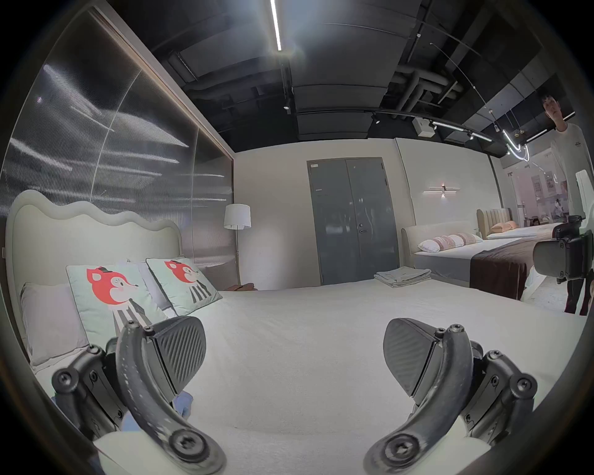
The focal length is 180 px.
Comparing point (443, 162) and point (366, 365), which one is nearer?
point (366, 365)

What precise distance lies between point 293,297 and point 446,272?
1945 mm

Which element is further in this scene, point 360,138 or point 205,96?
point 360,138

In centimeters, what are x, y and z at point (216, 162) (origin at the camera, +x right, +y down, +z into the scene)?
(-128.3, -117.8, 244.1)

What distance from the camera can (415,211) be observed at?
2.761 metres

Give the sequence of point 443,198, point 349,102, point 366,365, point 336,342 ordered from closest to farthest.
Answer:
point 366,365
point 336,342
point 349,102
point 443,198

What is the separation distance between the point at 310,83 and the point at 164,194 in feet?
6.857

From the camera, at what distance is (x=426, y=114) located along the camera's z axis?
2754 mm

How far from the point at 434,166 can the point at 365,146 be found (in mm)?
1610

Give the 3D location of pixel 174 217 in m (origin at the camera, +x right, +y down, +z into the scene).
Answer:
(-1.207, -0.188, 1.443)

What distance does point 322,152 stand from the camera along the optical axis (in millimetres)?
2961

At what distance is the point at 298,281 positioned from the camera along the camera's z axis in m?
2.840

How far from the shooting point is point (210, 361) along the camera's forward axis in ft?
1.247

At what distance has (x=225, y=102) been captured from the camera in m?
2.610

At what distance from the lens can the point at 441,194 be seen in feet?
8.965

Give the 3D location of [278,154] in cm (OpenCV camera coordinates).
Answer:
(-35.3, -152.9, 301.3)

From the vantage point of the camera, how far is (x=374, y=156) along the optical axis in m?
2.899

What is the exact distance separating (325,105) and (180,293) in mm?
2783

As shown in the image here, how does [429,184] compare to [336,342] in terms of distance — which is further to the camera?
[429,184]

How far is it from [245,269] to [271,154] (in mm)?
2145

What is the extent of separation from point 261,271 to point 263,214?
0.956 m

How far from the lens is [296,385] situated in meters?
0.297

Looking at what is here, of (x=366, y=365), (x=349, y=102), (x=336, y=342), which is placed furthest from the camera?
(x=349, y=102)
